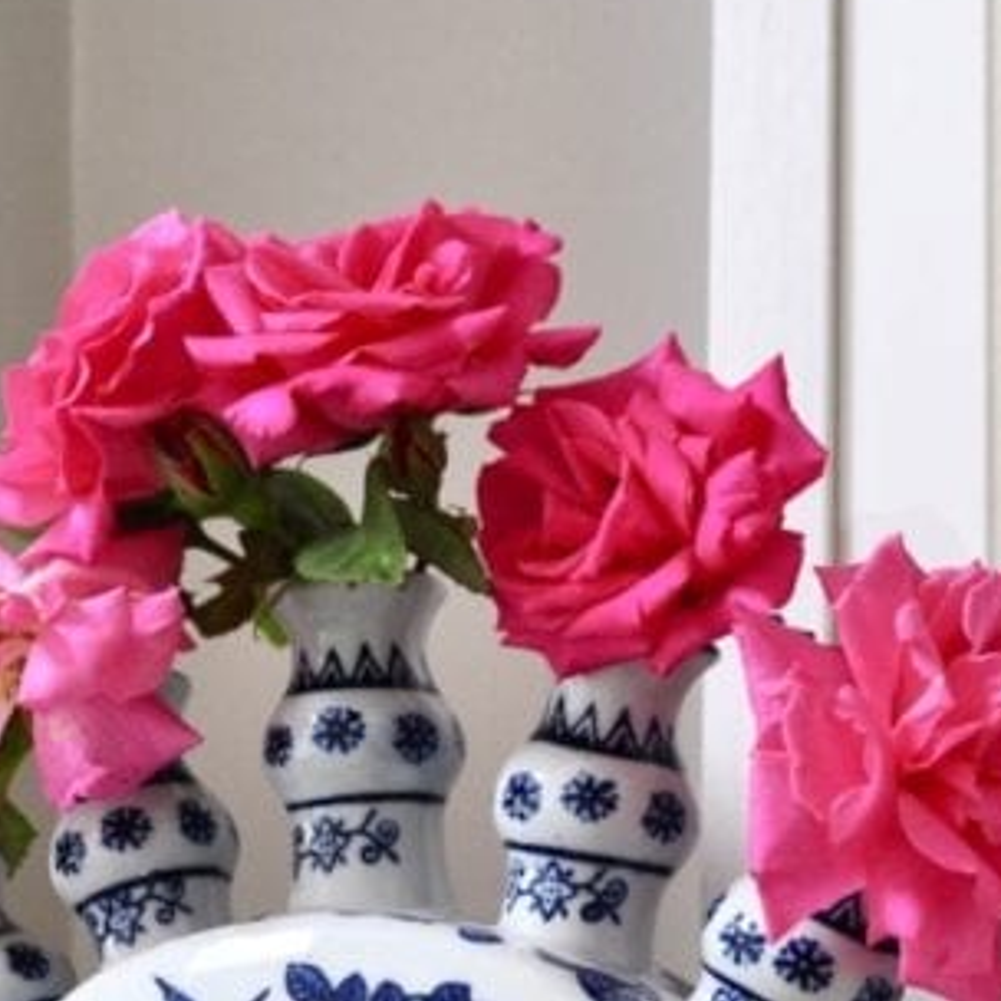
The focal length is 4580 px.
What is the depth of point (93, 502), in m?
0.82
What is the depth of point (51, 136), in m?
1.06
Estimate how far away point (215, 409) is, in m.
0.82
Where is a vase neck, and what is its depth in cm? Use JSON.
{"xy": [363, 749], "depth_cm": 83.8}
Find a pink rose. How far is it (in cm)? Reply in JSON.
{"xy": [936, 768], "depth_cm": 76.0}
